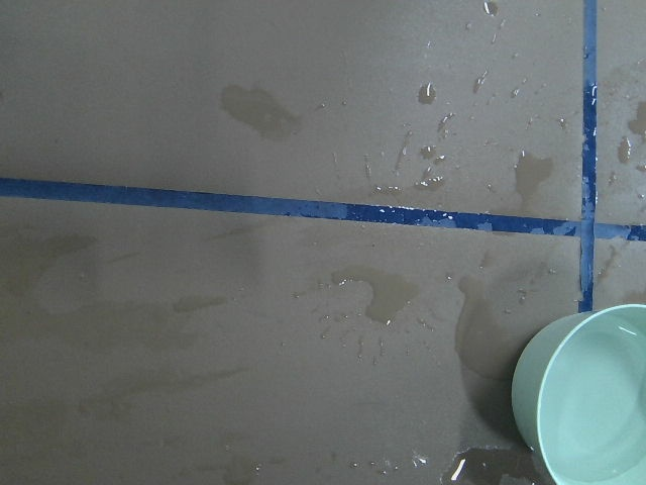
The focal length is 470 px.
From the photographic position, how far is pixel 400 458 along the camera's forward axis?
0.282m

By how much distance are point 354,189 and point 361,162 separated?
0.017 m

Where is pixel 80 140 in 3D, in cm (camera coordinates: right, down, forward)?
(-13.2, -5.7, 25.5)

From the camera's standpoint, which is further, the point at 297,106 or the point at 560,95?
the point at 560,95

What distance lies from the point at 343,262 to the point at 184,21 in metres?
0.165

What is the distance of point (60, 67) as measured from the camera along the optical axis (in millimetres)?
254

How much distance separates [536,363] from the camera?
0.266 m

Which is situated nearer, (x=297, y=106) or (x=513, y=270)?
(x=297, y=106)

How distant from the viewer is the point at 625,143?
0.315 m

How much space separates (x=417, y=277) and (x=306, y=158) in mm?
98

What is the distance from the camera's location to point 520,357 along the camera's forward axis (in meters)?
0.297

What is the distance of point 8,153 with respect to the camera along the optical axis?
0.249m

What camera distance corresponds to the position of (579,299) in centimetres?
30.6

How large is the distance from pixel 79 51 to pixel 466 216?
0.797 ft

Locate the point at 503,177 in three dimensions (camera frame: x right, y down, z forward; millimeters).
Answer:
(114, -43, 298)

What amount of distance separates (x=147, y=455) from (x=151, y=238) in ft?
0.390

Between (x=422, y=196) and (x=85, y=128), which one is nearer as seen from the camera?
(x=85, y=128)

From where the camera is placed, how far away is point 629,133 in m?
0.315

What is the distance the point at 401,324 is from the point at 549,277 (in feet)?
0.341

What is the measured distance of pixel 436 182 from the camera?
290 millimetres

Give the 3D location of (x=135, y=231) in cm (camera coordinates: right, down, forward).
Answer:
(-10.3, -0.7, 25.9)
